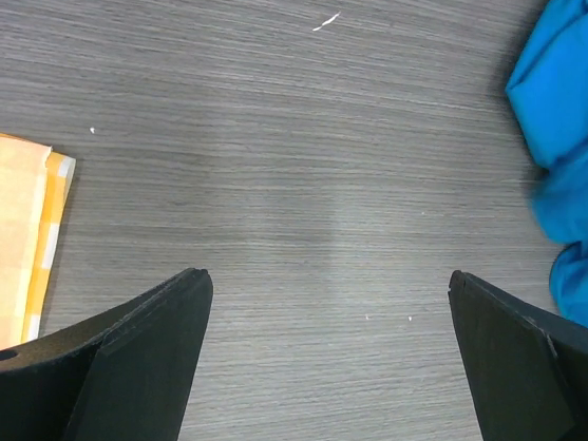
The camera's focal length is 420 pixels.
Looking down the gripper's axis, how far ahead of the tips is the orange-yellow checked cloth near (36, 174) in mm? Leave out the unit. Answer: 83
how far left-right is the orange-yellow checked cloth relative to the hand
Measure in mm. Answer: 158 left
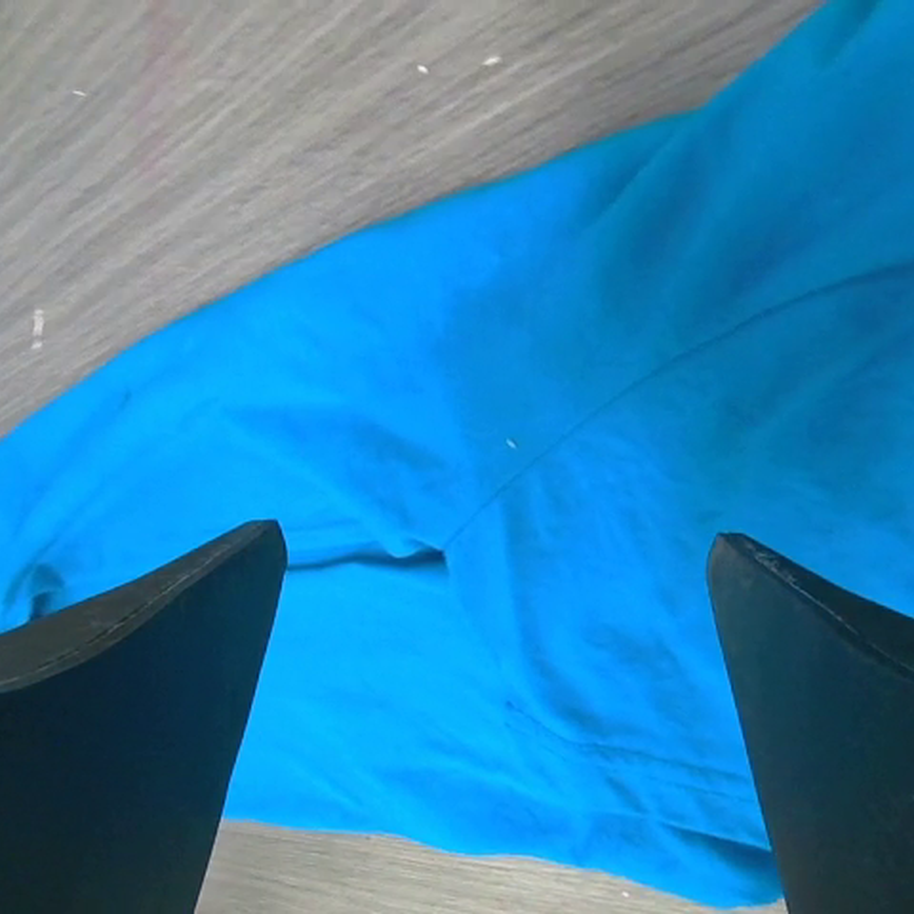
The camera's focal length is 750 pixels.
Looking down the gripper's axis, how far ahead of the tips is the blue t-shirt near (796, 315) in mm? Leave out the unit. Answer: 49
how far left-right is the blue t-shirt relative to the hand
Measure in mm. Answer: 68 right
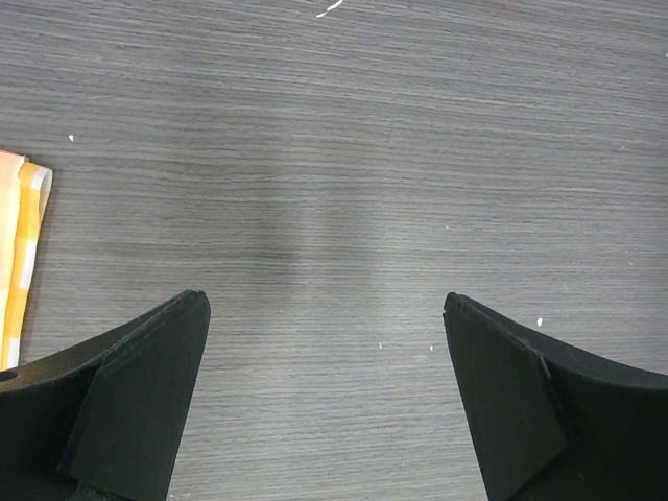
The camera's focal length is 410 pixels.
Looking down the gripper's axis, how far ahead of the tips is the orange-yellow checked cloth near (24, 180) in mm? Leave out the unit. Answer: 76
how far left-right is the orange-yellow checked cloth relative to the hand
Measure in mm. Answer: 150 left
